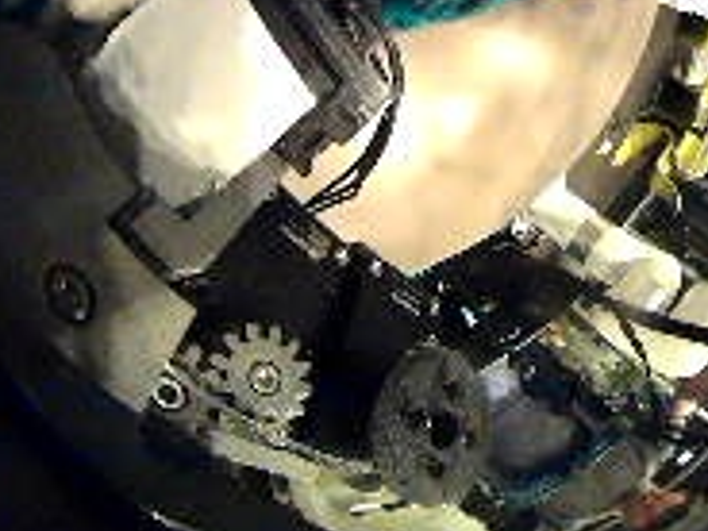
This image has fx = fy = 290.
> From where this photo was taken, how far away is pixel (671, 75)?
A: 1.37 meters
B: 0.98 meters
A
> From where this photo was taken, how far away is pixel (686, 113)?
A: 2.87 meters
B: 1.45 meters
C: 5.68 meters
B
> From where this photo was taken, how far away is pixel (636, 175)?
A: 2.52 meters
B: 0.27 meters
C: 0.57 meters
D: 1.20 meters
A
